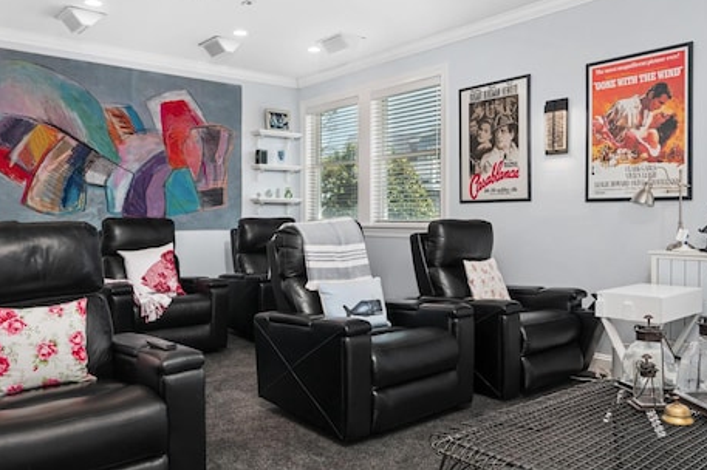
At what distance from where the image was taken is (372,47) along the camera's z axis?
18.3 feet

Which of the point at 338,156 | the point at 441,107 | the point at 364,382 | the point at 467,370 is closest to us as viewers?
the point at 364,382

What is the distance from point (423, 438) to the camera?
293 cm

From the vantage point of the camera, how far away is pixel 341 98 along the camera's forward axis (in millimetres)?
6303

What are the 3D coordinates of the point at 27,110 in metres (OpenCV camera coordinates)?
(-2.85, -1.09, 4.96)

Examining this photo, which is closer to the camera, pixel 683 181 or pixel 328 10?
pixel 683 181

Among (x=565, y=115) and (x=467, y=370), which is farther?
(x=565, y=115)

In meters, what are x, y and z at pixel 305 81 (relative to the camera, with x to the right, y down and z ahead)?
(-0.56, -1.79, 6.77)

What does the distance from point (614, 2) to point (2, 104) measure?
487 centimetres

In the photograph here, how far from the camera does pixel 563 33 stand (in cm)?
440

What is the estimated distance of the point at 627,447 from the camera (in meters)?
1.69

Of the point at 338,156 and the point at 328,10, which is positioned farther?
the point at 338,156

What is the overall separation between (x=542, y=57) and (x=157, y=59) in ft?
11.9

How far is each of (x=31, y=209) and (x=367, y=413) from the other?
3.80 m

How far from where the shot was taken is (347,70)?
6.20m

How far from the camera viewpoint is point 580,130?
4.33m

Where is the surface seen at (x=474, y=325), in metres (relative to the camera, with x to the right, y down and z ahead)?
(0.71, 0.53, 3.50)

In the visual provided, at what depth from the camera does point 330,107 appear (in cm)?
650

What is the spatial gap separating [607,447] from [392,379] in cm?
131

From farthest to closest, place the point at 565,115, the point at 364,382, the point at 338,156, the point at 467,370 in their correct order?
the point at 338,156
the point at 565,115
the point at 467,370
the point at 364,382

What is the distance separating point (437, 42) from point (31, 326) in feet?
13.7

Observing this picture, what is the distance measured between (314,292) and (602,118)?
2413mm

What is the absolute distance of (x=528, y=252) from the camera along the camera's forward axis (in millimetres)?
4665
